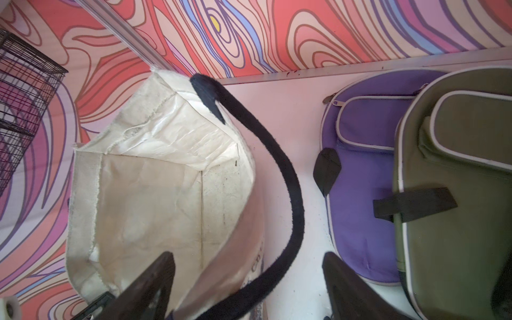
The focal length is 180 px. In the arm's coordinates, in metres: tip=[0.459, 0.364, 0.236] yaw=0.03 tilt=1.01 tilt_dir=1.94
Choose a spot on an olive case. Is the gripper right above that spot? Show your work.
Olive case: at (457, 207)
Where the gripper would land: (316, 258)
Error right in the picture ~ 0.159 m
Error up in the picture ~ 0.048 m
Picture right, in the arm's axes = (cos(yaw), sin(yaw)) = (cos(0.03), sin(0.03)) = (1.000, 0.030)
Picture up, in the arm's axes = (-sin(yaw), cos(yaw)) = (-0.030, 1.000)
Move = error right * picture right + error up * picture up = 0.159 * (1.000, 0.030) + 0.048 * (-0.030, 1.000) = (0.158, 0.053) m
Target = tip + move = (0.459, 0.364) + (0.158, 0.053) = (0.617, 0.417) m
Length of the move = sqrt(0.158**2 + 0.053**2) = 0.167 m
Lined up (within 0.02 m)? 0.167 >= 0.02, so no
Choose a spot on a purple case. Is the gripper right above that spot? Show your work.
Purple case: at (360, 180)
Where the gripper would land: (316, 258)
Error right in the picture ~ 0.079 m
Error up in the picture ~ 0.095 m
Picture right, in the arm's axes = (cos(yaw), sin(yaw)) = (cos(0.03), sin(0.03)) = (1.000, 0.030)
Picture up, in the arm's axes = (-sin(yaw), cos(yaw)) = (-0.030, 1.000)
Move = error right * picture right + error up * picture up = 0.079 * (1.000, 0.030) + 0.095 * (-0.030, 1.000) = (0.076, 0.097) m
Target = tip + move = (0.459, 0.364) + (0.076, 0.097) = (0.535, 0.461) m
Length of the move = sqrt(0.076**2 + 0.097**2) = 0.123 m
Lined up (within 0.02 m)? 0.123 >= 0.02, so no
